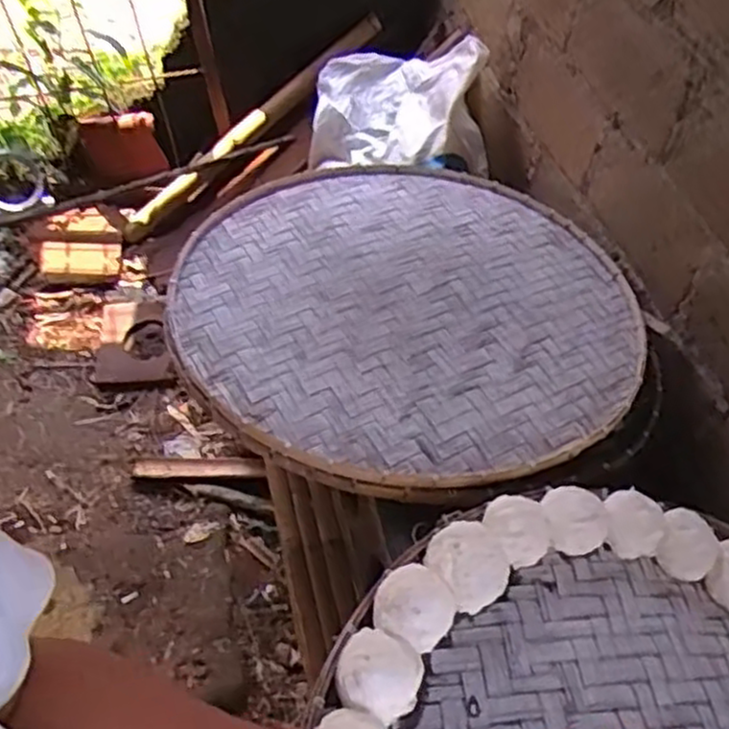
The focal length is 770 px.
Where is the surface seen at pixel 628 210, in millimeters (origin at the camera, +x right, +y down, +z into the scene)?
(436, -254, 1264)

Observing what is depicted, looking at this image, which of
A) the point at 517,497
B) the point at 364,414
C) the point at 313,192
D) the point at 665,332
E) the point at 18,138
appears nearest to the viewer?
the point at 517,497

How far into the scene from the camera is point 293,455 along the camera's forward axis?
3.049 ft

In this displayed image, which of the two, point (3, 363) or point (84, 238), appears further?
point (84, 238)

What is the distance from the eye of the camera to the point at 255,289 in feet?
3.692

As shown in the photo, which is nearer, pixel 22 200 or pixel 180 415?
pixel 180 415

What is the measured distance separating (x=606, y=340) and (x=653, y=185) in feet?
0.845

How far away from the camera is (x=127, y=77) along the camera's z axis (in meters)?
1.776

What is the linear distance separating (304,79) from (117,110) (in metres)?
0.459

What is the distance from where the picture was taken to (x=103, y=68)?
1.769 meters

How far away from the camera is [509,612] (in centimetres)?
85.3

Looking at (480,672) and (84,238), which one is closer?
(480,672)

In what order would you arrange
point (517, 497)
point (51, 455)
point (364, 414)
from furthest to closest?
point (51, 455) → point (364, 414) → point (517, 497)

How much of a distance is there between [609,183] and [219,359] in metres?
0.732

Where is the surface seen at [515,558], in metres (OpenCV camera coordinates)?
(0.169, 0.218, 0.860)

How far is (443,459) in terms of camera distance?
96.1 cm

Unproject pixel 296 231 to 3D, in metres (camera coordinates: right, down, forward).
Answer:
(-0.108, -0.213, 1.228)

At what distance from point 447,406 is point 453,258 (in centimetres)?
29.9

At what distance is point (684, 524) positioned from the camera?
935 millimetres

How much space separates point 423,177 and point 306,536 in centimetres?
67.7

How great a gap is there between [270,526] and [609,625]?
81.9cm

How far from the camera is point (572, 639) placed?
0.847 m

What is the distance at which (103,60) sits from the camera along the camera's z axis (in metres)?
1.759
